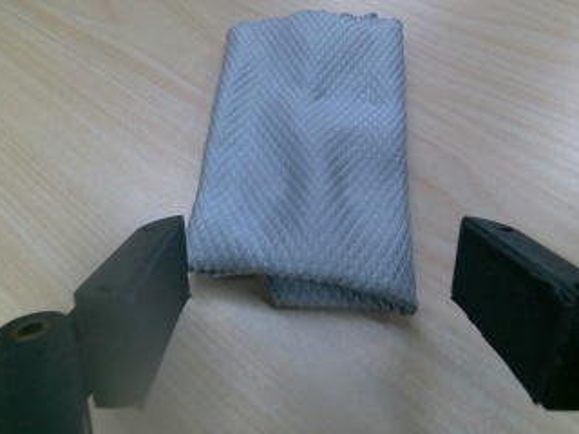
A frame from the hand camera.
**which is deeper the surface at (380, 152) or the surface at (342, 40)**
the surface at (342, 40)

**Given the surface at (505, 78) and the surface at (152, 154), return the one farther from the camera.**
the surface at (505, 78)

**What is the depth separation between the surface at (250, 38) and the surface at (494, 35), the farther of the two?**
3 cm

